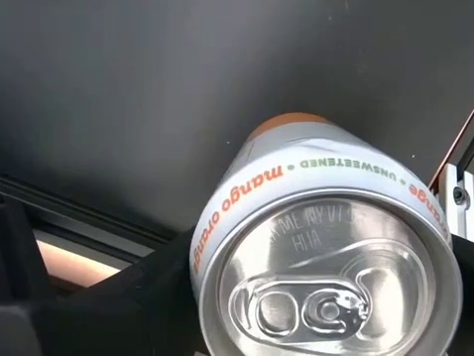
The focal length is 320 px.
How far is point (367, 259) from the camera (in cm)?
6.8
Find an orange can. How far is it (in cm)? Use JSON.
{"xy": [323, 246], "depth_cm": 6.7}
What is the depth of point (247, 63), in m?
0.171
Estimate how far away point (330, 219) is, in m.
0.066
